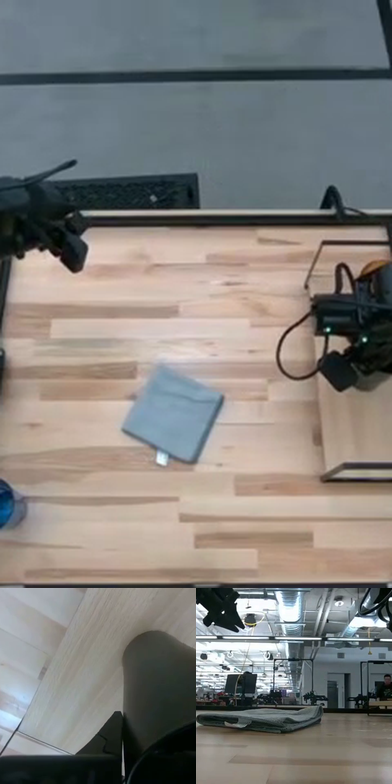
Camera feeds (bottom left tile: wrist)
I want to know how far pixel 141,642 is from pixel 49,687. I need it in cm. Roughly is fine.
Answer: 12 cm
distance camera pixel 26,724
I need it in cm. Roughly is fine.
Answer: 25 cm
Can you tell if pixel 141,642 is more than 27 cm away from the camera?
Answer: no
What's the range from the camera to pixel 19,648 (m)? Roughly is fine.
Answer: 0.24 m
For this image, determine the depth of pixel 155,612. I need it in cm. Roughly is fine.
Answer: 16 cm
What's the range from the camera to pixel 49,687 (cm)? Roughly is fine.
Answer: 21 cm
